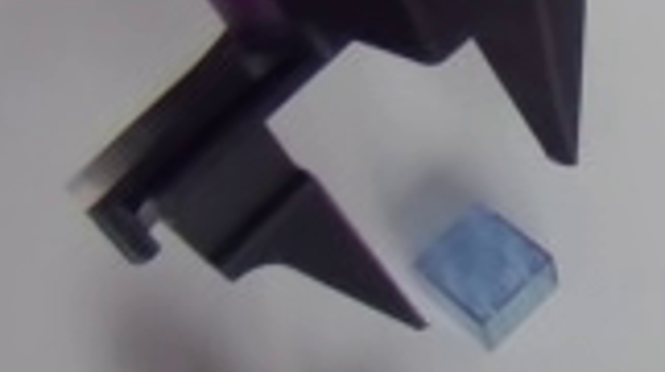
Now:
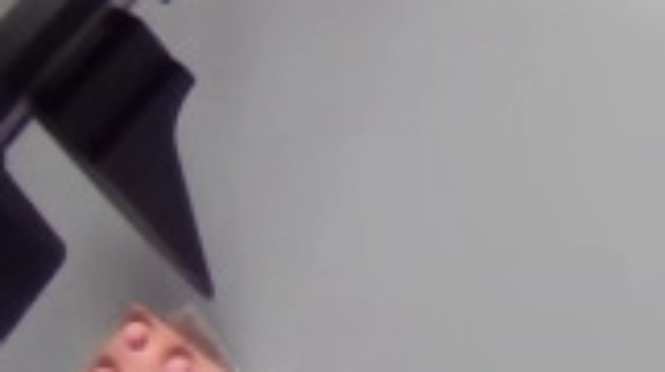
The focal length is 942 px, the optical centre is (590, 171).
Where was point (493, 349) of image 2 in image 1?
out of view
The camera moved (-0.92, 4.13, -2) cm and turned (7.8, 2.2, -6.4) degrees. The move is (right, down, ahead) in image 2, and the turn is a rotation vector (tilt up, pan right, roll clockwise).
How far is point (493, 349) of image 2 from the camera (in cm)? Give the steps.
In image 1: out of view, so can't triangulate
Depth by eye ≈ 29.1 cm
